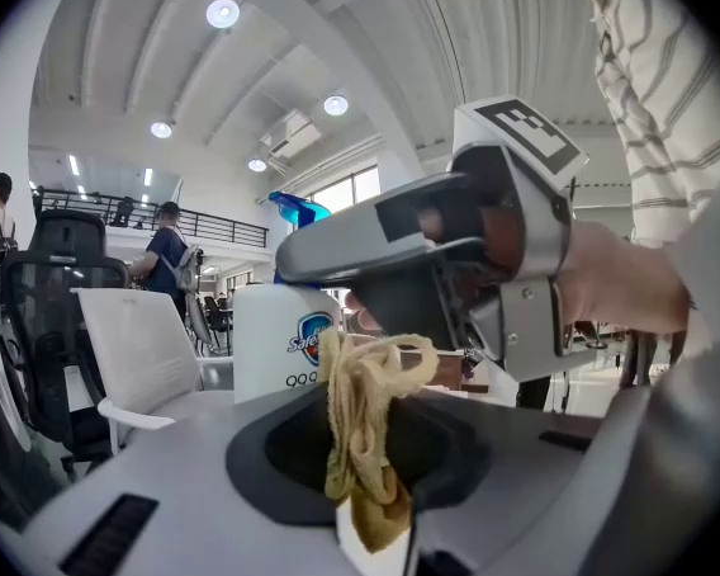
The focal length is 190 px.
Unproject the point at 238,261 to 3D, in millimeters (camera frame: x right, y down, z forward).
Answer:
(-4260, -928, 6010)

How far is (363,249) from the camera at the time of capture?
0.10 m

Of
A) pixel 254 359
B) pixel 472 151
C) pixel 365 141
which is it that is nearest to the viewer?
pixel 472 151

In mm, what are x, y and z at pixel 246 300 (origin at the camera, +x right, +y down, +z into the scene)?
(-66, 7, 101)

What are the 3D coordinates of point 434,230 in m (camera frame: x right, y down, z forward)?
(0.039, -0.030, 0.096)

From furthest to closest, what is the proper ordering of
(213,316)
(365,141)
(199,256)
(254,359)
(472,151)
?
1. (365,141)
2. (213,316)
3. (199,256)
4. (254,359)
5. (472,151)

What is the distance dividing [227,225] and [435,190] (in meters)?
6.95

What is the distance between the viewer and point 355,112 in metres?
3.88

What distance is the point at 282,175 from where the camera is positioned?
552.8 centimetres

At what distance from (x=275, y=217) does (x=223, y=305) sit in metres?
4.36

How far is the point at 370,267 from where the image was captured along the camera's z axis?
98mm

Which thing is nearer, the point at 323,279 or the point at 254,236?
the point at 323,279

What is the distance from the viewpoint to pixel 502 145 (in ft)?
0.24

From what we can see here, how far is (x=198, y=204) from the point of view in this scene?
4433 millimetres

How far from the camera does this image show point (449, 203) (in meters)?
0.09

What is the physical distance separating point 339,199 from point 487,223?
591.5 centimetres

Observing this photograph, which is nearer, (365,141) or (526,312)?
(526,312)

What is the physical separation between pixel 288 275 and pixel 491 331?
12.3cm

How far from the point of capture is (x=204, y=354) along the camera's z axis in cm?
261.7

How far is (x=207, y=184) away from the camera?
452.9cm

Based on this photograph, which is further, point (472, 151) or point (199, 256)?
point (199, 256)

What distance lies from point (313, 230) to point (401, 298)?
0.226 feet
